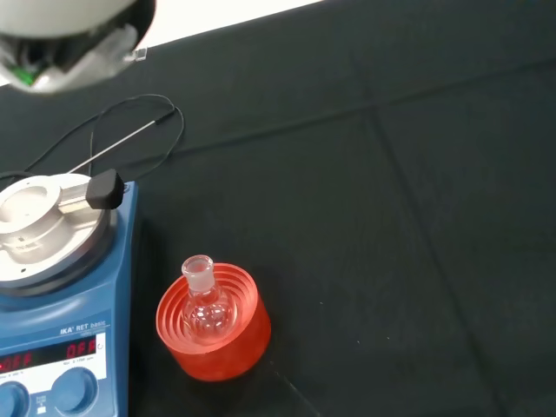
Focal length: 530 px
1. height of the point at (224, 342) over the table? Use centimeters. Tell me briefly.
It's 4.5 cm up.
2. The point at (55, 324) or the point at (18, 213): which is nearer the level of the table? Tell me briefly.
It's the point at (55, 324).
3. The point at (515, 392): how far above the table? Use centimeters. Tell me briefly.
Its height is 0.0 cm.
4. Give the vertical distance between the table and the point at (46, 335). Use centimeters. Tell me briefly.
It's 5.3 cm up.
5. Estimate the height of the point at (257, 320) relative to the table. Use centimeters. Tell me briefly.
Its height is 3.6 cm.
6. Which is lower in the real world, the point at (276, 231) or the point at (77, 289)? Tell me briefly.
The point at (276, 231) is lower.
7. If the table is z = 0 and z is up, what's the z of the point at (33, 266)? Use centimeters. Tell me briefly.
It's 9.1 cm up.
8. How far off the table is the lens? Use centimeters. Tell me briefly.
It's 42.3 cm up.
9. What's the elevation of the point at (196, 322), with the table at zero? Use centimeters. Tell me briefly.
It's 4.3 cm up.
